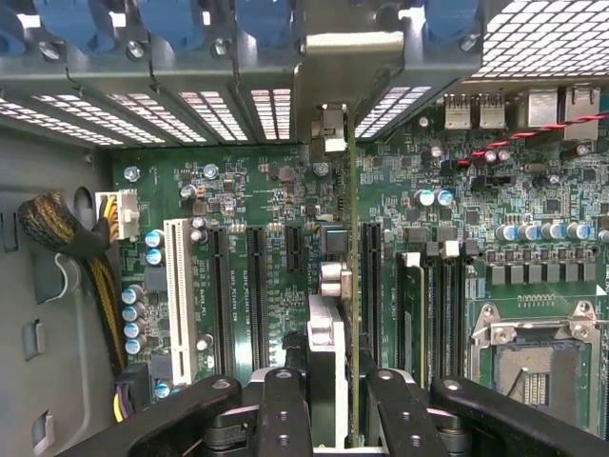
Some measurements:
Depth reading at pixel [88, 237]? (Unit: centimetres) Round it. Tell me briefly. Close to 14 cm.
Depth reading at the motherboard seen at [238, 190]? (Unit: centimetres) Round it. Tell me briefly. Close to 20 cm.
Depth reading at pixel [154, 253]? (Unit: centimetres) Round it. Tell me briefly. Close to 19 cm.
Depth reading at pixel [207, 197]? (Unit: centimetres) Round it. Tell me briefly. Close to 20 cm.
